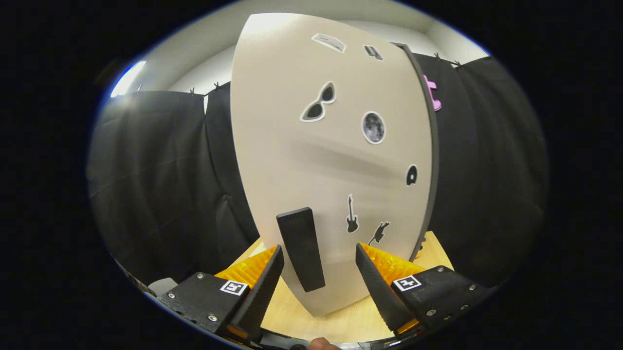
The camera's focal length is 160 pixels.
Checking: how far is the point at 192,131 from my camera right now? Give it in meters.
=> 0.788 m
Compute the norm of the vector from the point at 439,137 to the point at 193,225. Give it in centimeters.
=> 152.8 cm
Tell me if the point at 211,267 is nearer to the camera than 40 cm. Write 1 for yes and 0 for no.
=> 0
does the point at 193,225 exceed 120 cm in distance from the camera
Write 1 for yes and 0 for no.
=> 0
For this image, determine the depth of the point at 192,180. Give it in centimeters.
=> 78.2 cm
